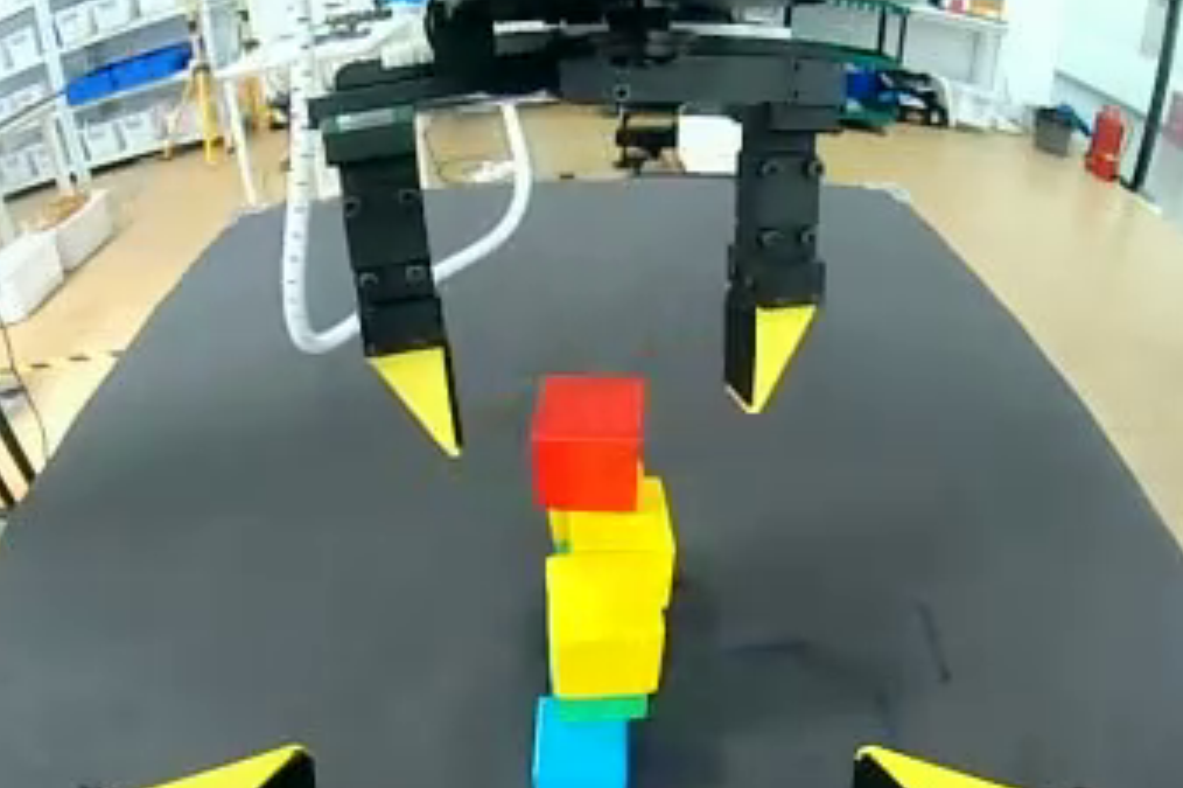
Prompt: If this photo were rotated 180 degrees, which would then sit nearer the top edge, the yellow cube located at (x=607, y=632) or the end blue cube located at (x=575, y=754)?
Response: The end blue cube.

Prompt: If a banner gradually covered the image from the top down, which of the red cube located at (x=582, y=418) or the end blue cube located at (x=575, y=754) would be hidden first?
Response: The red cube.

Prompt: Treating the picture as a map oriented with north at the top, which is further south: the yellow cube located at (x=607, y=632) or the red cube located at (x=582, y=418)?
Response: The yellow cube.

